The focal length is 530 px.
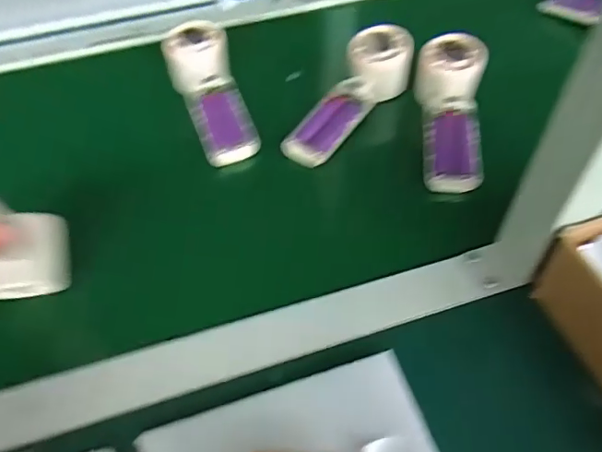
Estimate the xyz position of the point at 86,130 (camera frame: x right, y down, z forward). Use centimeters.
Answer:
(-25.1, -11.2, 61.7)

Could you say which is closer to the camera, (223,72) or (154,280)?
(223,72)

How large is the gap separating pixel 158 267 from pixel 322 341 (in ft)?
1.009

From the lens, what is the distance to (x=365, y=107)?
0.527m

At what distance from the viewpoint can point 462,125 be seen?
1.614 ft

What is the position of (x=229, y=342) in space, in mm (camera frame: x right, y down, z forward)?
(-56, 91, 412)

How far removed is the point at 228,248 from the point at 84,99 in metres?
0.253

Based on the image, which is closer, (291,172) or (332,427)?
(332,427)

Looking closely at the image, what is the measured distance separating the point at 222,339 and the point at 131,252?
0.287 meters

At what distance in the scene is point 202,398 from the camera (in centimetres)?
35.7

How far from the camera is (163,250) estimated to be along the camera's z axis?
0.667 meters

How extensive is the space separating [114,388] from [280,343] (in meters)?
0.128

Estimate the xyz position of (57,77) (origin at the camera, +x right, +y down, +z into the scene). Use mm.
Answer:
(-276, -168, 598)

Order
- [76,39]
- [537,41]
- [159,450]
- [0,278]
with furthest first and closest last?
[76,39] > [537,41] > [0,278] > [159,450]

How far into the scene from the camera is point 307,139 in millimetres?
509

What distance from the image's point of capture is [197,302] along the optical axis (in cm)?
53.7

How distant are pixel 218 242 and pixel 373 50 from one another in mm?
249

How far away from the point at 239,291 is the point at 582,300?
12.26 inches

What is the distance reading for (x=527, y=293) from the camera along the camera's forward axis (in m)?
0.403

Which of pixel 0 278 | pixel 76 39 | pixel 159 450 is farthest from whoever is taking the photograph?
pixel 76 39

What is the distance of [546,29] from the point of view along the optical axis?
0.520 meters

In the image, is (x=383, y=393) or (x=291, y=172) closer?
(x=383, y=393)

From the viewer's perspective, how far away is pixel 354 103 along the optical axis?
1.718ft
